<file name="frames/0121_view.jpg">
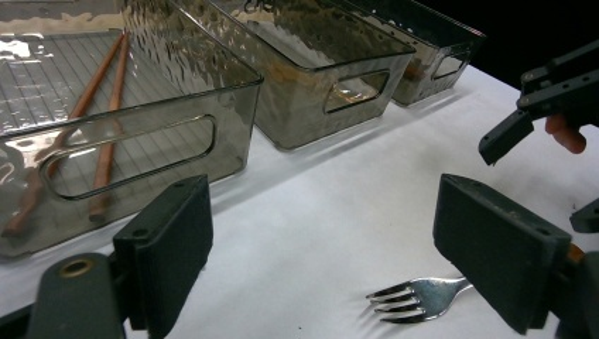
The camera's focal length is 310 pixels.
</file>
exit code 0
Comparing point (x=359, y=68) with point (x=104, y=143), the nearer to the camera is point (x=104, y=143).
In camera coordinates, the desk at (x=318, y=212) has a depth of 0.222 m.
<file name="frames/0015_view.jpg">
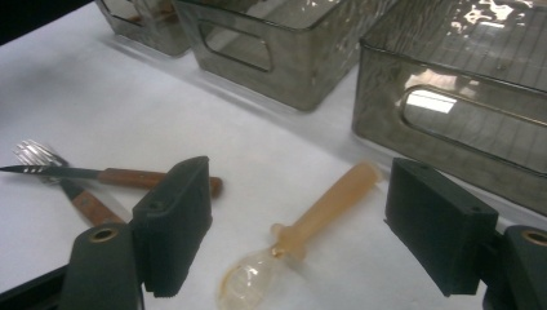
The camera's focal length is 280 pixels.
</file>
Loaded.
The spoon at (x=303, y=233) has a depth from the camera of 0.165 m.
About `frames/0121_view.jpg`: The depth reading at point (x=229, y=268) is 0.176 m.
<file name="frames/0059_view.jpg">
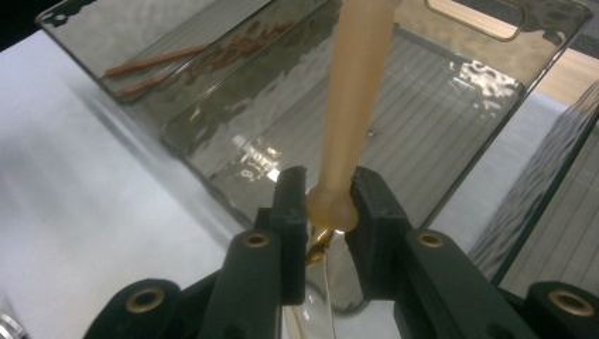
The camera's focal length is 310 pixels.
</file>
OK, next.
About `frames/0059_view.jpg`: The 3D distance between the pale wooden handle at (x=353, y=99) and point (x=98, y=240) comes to 0.251 m.
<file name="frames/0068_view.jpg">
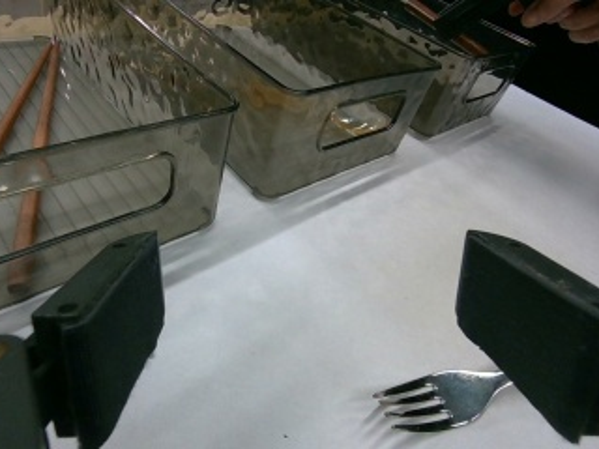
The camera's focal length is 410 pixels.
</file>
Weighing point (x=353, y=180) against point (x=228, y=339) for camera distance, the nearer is point (x=228, y=339).
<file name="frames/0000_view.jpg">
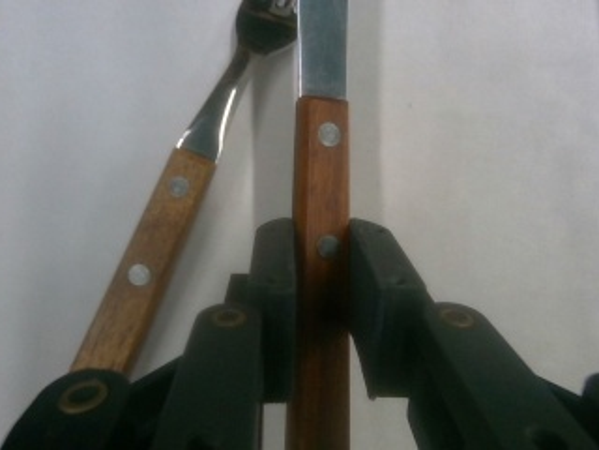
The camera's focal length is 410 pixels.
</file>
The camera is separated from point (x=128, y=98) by 0.132 m.
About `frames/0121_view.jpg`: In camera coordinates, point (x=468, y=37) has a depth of 0.416 m.
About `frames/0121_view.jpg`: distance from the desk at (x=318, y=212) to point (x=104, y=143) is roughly 0.139 m
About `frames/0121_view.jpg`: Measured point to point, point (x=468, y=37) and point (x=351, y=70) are 0.278 m apart.
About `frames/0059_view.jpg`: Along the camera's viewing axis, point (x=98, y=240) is 0.241 m out.
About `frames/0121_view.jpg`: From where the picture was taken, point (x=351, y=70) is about 0.241 m away.
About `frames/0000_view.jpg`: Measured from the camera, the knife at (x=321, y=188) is 0.097 m away.
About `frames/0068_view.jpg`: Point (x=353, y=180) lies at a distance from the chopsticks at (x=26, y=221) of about 0.207 m.
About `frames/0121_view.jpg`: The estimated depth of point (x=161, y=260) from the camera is 0.068 m.
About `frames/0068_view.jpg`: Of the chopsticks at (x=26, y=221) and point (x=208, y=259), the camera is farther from point (x=208, y=259).
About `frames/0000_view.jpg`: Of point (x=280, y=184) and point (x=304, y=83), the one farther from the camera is point (x=280, y=184).
